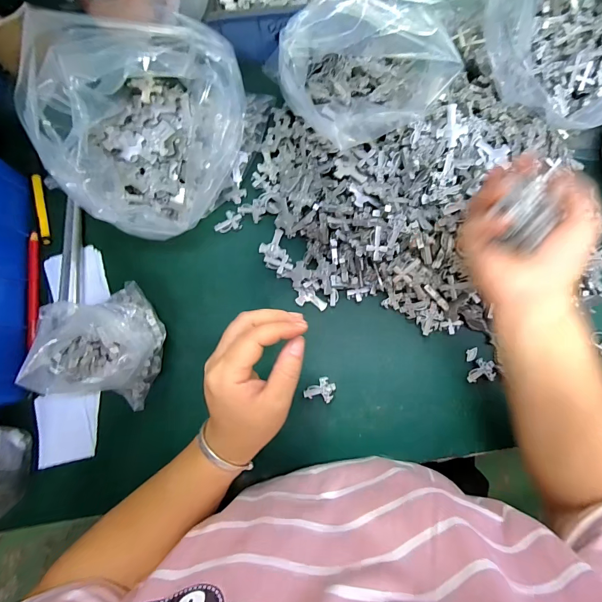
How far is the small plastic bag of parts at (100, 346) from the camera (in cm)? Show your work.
Endpoints: (21, 366), (161, 366)
True size ≈ 14.5 cm
Size in pixels = 161 - 21 = 140 px
Focal length ≈ 330 px
Distance from the camera = focal length · true size / size in pixels = 330 · 14.5 / 140 = 34.2 cm
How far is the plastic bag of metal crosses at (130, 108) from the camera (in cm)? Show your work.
Endpoints: (136, 22), (136, 237)
True size ≈ 22.5 cm
Size in pixels = 237 - 22 = 215 px
Distance from the camera = focal length · true size / size in pixels = 330 · 22.5 / 215 = 34.5 cm
